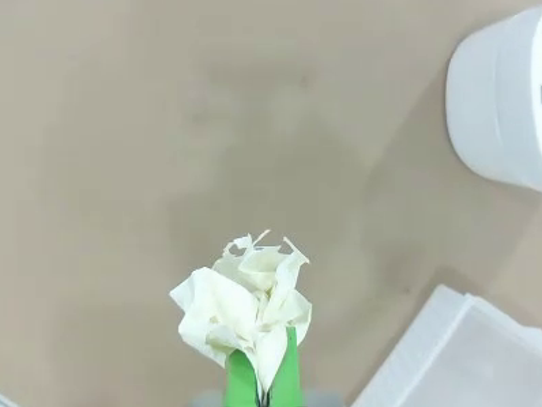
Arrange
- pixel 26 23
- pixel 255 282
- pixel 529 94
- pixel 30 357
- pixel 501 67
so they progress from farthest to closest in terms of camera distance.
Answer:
pixel 30 357 → pixel 26 23 → pixel 501 67 → pixel 529 94 → pixel 255 282

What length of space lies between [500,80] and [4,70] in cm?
37.8

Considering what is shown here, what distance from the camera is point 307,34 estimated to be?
1.221 ft

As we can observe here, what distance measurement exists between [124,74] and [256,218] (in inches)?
6.12

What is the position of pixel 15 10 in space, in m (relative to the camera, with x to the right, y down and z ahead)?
(-0.215, -0.165, 0.358)

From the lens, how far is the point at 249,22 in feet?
1.211

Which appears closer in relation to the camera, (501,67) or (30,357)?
(501,67)

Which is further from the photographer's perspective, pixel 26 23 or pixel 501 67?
pixel 26 23

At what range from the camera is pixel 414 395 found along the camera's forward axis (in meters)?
0.417

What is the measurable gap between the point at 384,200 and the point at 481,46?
0.473 ft

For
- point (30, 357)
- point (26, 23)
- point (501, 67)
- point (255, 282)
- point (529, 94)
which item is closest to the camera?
point (255, 282)

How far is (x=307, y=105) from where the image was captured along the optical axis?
0.380m

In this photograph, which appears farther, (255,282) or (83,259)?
(83,259)

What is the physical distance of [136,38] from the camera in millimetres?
367

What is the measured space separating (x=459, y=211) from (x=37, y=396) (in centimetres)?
41.6

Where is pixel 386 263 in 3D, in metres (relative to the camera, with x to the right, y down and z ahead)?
(0.095, 0.049, 0.399)

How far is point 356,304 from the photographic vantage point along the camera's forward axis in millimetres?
403

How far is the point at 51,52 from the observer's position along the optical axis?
0.365 metres

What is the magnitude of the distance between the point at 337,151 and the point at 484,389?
0.883 ft

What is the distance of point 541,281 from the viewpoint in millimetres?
409

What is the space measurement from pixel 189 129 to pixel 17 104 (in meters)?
0.150

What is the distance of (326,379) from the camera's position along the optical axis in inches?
16.19

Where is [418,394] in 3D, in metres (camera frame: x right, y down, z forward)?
(0.135, 0.174, 0.417)
